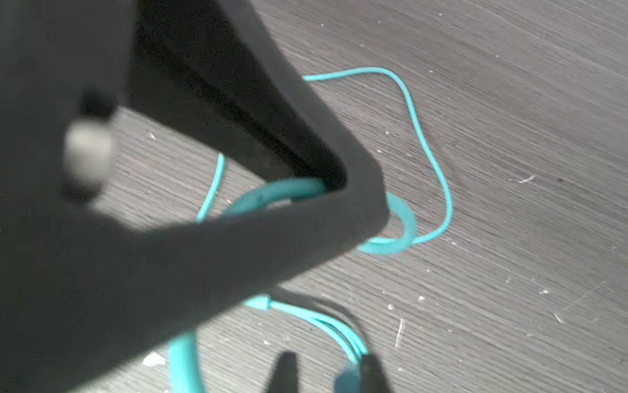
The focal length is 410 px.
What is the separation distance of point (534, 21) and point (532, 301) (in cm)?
19.9

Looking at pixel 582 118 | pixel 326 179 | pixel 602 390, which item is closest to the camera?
pixel 326 179

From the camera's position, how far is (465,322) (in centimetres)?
27.6

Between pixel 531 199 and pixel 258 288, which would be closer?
pixel 258 288

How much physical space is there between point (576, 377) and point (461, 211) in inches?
4.77

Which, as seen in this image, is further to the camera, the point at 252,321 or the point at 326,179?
the point at 252,321

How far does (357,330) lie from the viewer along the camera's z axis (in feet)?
0.905

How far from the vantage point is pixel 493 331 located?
275 millimetres

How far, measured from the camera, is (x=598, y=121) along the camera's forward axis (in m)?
0.292

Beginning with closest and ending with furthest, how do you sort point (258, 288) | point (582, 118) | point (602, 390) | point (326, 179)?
point (258, 288) → point (326, 179) → point (602, 390) → point (582, 118)

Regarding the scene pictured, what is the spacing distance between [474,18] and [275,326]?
25.5 cm

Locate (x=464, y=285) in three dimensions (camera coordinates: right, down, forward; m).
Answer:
(0.102, 0.054, 0.278)

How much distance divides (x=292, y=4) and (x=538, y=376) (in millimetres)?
295

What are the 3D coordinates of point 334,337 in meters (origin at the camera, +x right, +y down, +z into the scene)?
(0.015, 0.080, 0.273)

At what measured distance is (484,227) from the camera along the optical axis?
0.927 ft

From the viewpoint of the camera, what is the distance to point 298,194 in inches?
3.14

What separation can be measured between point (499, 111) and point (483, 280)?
114 millimetres

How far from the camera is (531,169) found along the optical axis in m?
0.287

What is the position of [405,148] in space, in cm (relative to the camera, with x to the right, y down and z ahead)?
(6.6, -3.2, 29.0)

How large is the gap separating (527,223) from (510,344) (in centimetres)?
7.5

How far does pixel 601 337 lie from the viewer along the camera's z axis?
0.273m

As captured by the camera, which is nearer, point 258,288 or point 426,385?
point 258,288

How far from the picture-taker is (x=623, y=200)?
0.933 feet
